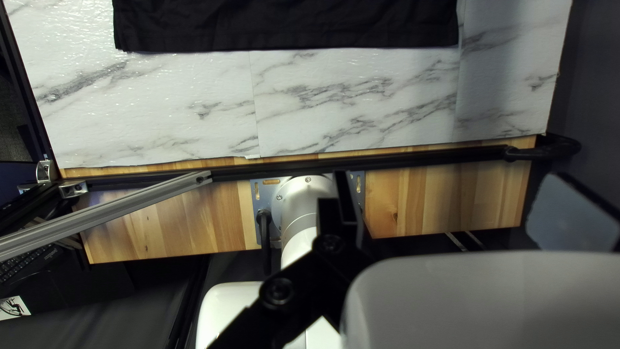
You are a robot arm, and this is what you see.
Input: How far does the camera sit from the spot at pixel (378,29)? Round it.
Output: About 48 cm.
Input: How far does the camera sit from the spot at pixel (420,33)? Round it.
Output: About 48 cm.
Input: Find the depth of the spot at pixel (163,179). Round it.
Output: About 53 cm.
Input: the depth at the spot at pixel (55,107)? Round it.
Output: About 49 cm.
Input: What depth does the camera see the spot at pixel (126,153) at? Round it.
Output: About 52 cm.
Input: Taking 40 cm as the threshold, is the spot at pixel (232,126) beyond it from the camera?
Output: Yes.
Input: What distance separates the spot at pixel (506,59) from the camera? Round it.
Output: About 50 cm.
